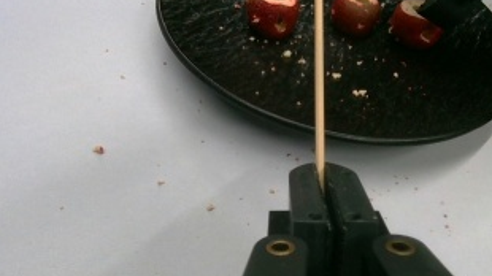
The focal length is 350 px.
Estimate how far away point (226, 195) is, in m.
0.14
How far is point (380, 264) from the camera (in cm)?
6.4
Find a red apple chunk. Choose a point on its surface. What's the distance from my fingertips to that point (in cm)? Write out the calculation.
Where the fingertips would meet: at (313, 196), depth ≈ 11.4 cm
Red apple chunk: at (270, 3), depth ≈ 18.1 cm
Forward = object depth − fingertip depth = 18.1 − 11.4 = 6.7 cm
Right of the fingertips ≈ -1.7 cm
Down from the fingertips ≈ -9.7 cm
Straight-line distance = √(forward² + right² + down²) = √(6.7² + (-1.7)² + (-9.7)²) = 11.9 cm
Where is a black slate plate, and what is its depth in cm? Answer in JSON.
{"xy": [438, 89], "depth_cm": 18.5}
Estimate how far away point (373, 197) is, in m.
0.15
